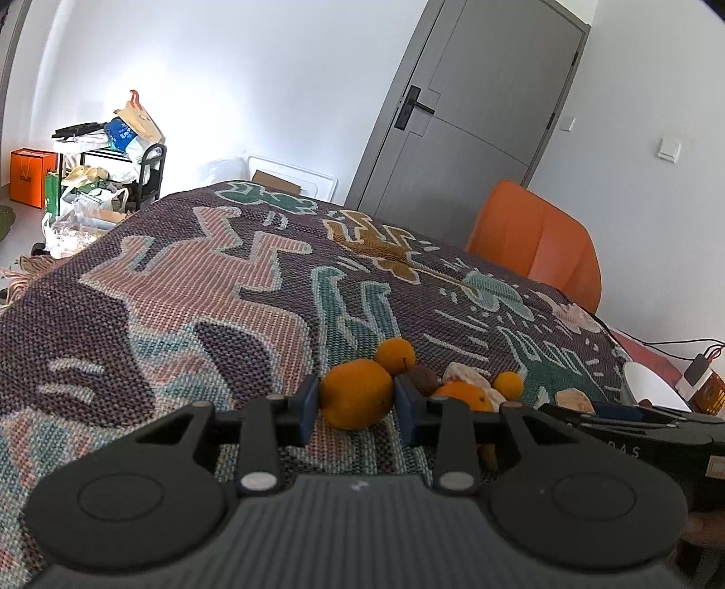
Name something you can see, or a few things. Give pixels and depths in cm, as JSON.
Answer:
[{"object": "small orange", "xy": [509, 384], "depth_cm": 22.5}, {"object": "brown fruit", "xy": [425, 379], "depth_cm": 19.1}, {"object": "rack", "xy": [109, 168], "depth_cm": 124.8}]

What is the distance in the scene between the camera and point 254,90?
1.332 meters

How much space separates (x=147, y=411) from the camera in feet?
0.407

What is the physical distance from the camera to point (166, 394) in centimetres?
13.6

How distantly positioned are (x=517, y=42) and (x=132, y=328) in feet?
6.452

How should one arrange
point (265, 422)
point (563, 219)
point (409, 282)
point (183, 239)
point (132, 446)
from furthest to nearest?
point (563, 219) → point (409, 282) → point (183, 239) → point (265, 422) → point (132, 446)

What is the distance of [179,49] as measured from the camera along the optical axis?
1156mm

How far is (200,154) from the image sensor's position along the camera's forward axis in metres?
1.467

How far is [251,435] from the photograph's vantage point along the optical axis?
7.8 centimetres

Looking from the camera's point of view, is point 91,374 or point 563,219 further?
point 563,219

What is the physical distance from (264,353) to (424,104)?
63.81 inches

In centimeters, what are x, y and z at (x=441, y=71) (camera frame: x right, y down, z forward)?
(39.8, -112.1, 132.1)

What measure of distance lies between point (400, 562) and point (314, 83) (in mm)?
1701

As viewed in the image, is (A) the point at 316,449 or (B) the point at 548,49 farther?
(B) the point at 548,49

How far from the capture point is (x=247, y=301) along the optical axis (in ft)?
0.708

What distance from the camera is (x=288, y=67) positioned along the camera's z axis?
1289 mm

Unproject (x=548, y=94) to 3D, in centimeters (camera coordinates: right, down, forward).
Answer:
(103.1, -113.7, 135.8)

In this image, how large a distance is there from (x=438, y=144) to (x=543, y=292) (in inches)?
49.82
